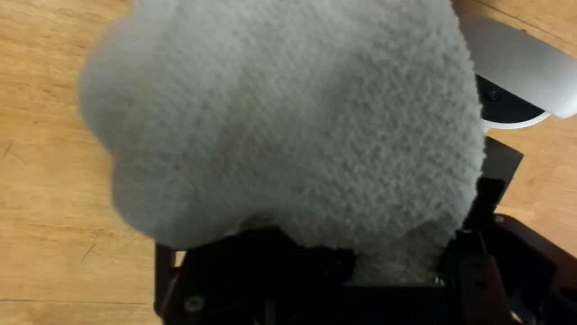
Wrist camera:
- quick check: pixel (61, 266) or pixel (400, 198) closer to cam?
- pixel (400, 198)
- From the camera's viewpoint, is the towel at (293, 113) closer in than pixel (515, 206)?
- yes
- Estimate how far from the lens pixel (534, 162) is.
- 319mm
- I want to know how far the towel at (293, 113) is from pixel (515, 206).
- 346mm
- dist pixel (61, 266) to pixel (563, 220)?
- 493mm
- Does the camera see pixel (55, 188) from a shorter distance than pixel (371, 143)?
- no
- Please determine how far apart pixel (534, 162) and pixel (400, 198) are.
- 310mm
